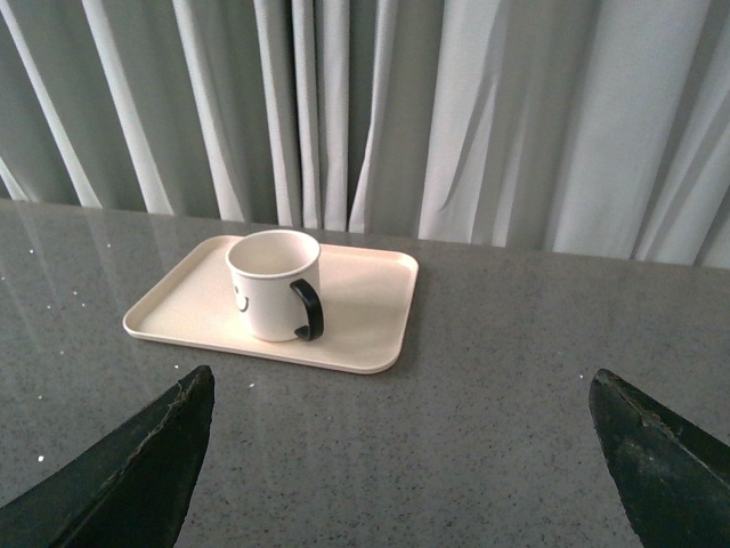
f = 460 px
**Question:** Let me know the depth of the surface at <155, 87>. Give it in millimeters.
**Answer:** 652 millimeters

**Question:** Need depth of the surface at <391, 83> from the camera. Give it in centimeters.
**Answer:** 56.7 centimeters

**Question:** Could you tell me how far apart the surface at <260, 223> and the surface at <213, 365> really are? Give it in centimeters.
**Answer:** 34.7 centimeters

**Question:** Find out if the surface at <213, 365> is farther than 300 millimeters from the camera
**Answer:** yes

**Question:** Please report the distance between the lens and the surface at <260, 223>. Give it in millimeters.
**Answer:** 745 millimeters

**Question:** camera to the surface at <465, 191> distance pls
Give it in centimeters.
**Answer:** 60.2 centimeters

